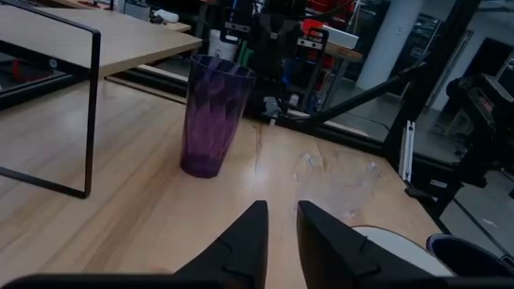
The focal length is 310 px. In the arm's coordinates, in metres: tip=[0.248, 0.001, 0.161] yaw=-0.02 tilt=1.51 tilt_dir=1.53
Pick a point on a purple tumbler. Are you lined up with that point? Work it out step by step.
Purple tumbler: pixel (220, 80)
Going straight down, the gripper lands: below the image
Offset right in the image ≈ -0.055 m
Offset up in the image ≈ 0.288 m
Image right, in the arm's axes = (cos(yaw), sin(yaw)) = (cos(-0.02), sin(-0.02)) = (1.000, -0.020)
Image up, in the arm's axes = (-sin(yaw), cos(yaw)) = (0.020, 1.000)
Move = offset right × image right + offset up × image up = -0.055 × (1.000, -0.020) + 0.288 × (0.020, 1.000) = (-0.049, 0.289) m
Target = tip + move = (0.248, 0.001) + (-0.049, 0.289) = (0.199, 0.290) m
Length of the move = √((-0.049)² + 0.289²) = 0.293 m
Lined up (within 0.02 m)? 0.293 ≥ 0.02, so no
